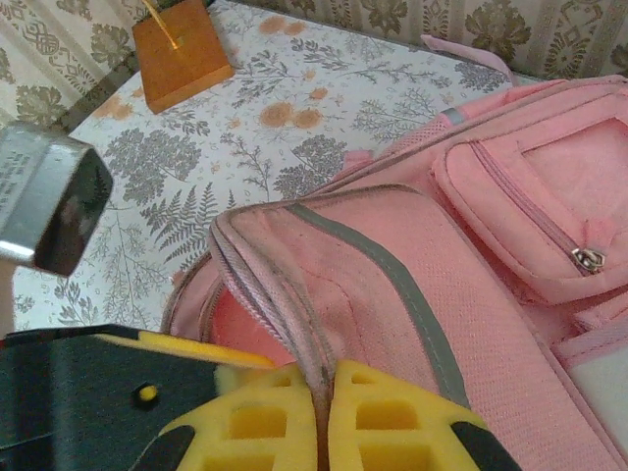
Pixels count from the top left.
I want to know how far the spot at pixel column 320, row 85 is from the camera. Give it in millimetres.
Around 453 millimetres
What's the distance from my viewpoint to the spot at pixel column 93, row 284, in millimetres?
Around 400 millimetres
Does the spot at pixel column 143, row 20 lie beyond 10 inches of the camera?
Yes
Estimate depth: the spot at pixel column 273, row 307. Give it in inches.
Around 3.4 inches
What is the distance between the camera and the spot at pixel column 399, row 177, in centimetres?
Around 24.9 centimetres
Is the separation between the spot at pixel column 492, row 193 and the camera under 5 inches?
No
